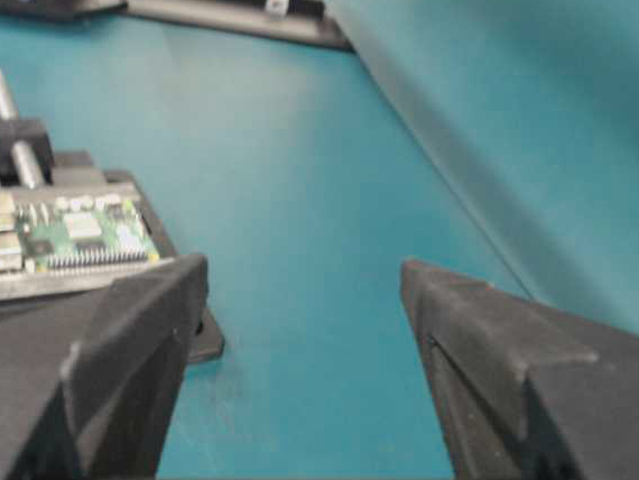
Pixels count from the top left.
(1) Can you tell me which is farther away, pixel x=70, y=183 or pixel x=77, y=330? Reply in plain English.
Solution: It would be pixel x=70, y=183.
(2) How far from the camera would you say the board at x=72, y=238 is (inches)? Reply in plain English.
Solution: Maybe 15.3 inches.
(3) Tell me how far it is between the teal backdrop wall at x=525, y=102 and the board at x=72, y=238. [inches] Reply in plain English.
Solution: Close to 15.9 inches.
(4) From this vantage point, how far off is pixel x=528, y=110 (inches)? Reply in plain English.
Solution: Close to 24.4 inches.
